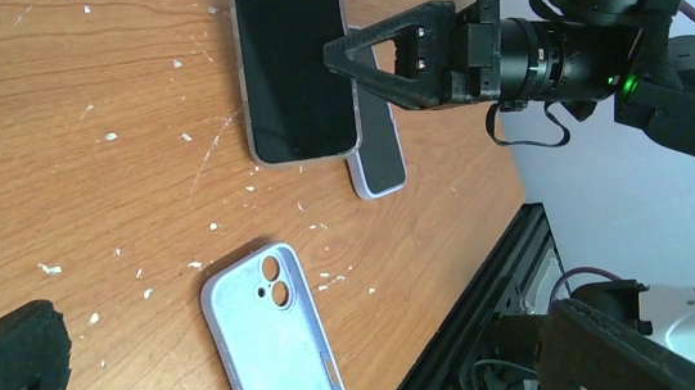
- lateral correction for the lavender phone case at [275, 350]: left
- end effector to the lavender phone case at [275, 350] axial: 6 inches
